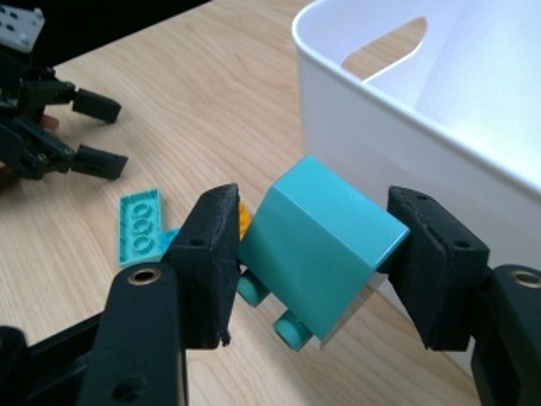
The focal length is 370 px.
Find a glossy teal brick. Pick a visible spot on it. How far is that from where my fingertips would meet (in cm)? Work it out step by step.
Where the fingertips would meet: at (312, 224), depth ~ 11.2 cm
Glossy teal brick: at (322, 237), depth ~ 8.9 cm
Forward = object depth - fingertip depth = 8.9 - 11.2 = -2.3 cm
Right of the fingertips ~ 0.1 cm
Down from the fingertips ~ 0.2 cm
Total distance = sqrt(forward**2 + right**2 + down**2) = sqrt((-2.3)**2 + 0.1**2 + 0.2**2) = 2.3 cm
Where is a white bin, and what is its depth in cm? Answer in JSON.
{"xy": [494, 122], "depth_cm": 28.5}
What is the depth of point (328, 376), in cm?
20.9
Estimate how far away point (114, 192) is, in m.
0.315
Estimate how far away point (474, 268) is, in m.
0.071
